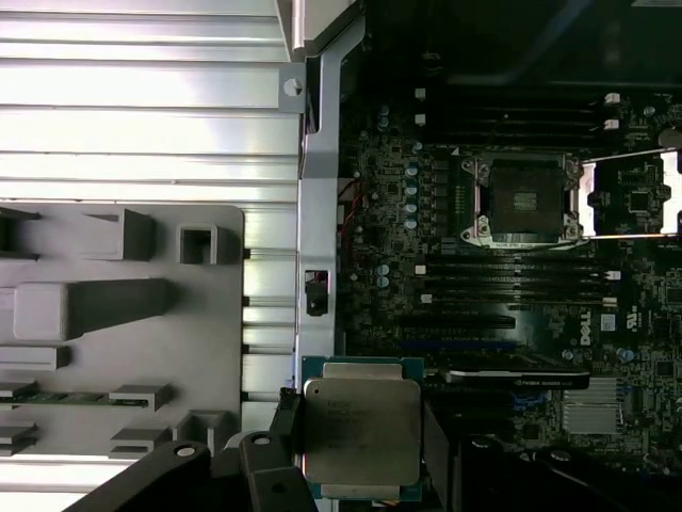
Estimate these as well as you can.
How far would I have to move to get from the motherboard near [394, 214] to the case wall near [317, 268] in a straight line? In cm, please. Number only.
Answer: 16.6
does the cpu near [361, 432] sit further than 20 centimeters away from the lens
Return a boolean.
Answer: false
For this image, determine the depth of point [383, 236]. In cm, please. Number only.
Answer: 33.6
Please tell me the depth of the grey fixture near [116, 310] as seen from the camera. In cm, please. Number only.
Answer: 26.6
